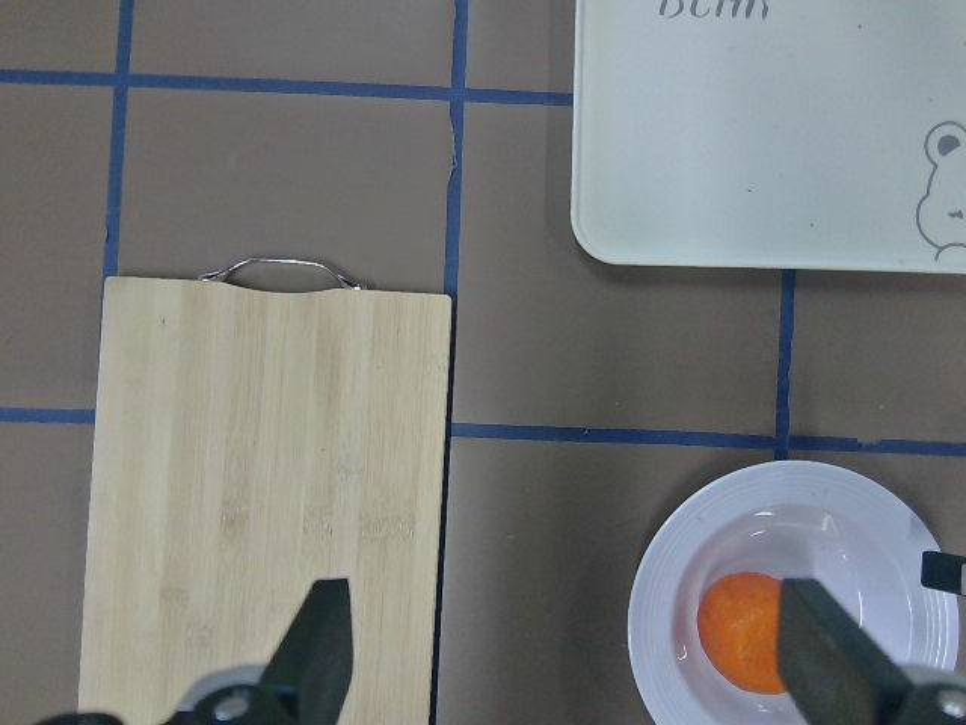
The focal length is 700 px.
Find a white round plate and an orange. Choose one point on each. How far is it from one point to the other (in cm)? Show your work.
White round plate: pixel (779, 520), depth ≈ 47.8 cm
Orange: pixel (740, 604), depth ≈ 44.1 cm
Difference across the image ≈ 6.0 cm
Depth difference = 47.8 − 44.1 = 3.7 cm
Distance = √(difference across the image² + depth difference²) = √(6.0² + 3.7²) = 7.0 cm
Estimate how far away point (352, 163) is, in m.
0.500
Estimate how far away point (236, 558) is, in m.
0.481
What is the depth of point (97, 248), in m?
0.497
